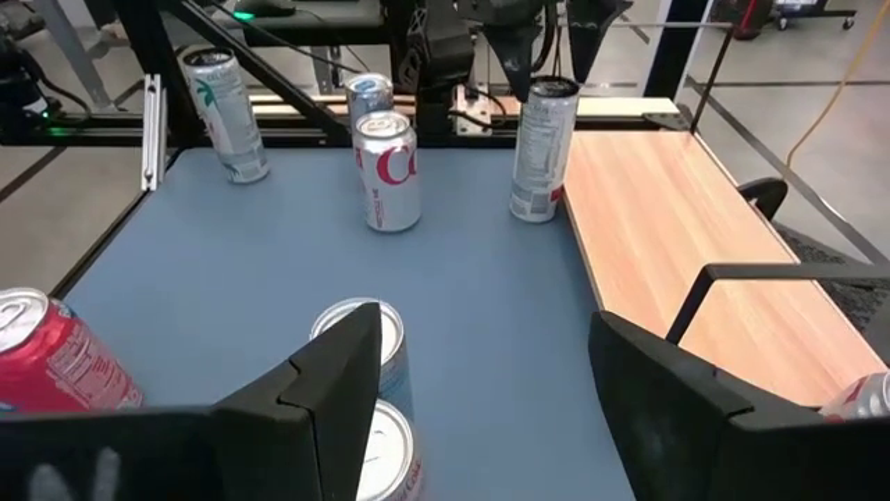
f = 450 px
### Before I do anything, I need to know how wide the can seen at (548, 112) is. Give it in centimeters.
Roughly 5.5 centimeters.

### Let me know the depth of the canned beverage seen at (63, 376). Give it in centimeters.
28.1 centimeters.

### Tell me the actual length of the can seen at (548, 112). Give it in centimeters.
Around 16.2 centimeters, longest side.

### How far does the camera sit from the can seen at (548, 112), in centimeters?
44.3 centimeters or so.

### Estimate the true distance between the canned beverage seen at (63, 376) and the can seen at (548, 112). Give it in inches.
About 17.1 inches apart.

